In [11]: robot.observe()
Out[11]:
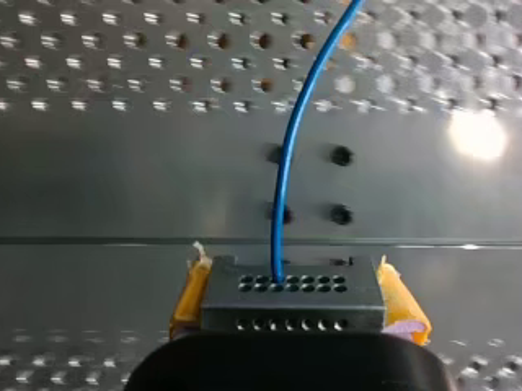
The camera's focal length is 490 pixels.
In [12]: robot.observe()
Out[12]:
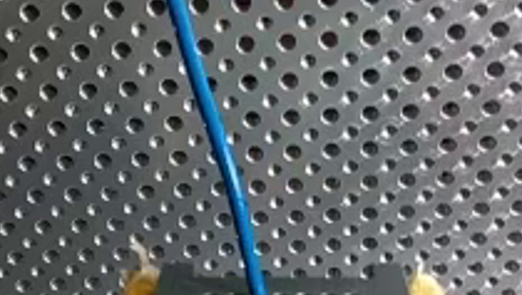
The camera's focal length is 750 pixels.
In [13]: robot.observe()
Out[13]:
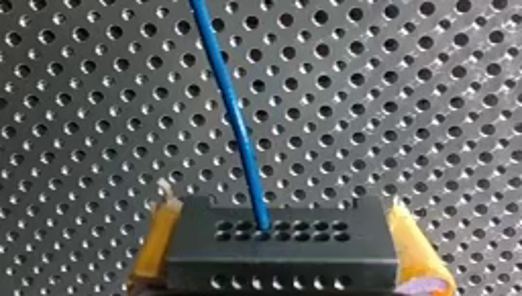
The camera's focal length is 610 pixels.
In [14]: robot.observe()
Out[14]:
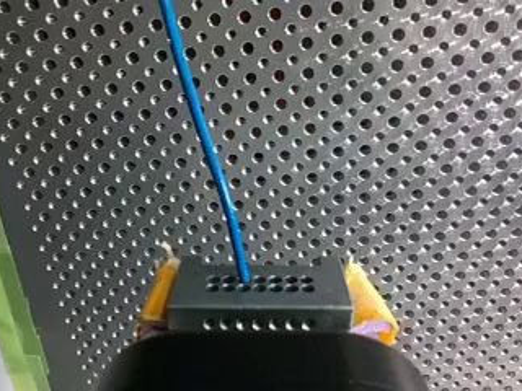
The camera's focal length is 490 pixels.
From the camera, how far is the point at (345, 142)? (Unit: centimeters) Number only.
36.7
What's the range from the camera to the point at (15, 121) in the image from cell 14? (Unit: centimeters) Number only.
37.0
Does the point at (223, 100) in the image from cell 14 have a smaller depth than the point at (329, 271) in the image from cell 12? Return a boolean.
True
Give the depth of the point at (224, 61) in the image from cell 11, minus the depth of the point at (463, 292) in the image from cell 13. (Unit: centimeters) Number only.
-20.7
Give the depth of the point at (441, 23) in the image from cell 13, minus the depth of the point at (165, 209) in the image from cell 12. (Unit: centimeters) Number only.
-5.7
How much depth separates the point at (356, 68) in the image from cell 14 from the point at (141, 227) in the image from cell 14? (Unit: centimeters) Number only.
6.4
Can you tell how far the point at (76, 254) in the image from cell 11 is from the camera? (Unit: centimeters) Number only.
26.5
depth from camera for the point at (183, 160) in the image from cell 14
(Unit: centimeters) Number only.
38.2
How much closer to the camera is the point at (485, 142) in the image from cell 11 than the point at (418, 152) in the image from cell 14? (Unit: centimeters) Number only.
13.1
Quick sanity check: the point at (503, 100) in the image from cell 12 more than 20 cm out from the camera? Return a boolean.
True
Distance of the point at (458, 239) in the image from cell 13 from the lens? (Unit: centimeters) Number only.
42.3
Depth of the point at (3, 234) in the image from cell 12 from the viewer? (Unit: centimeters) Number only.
41.9
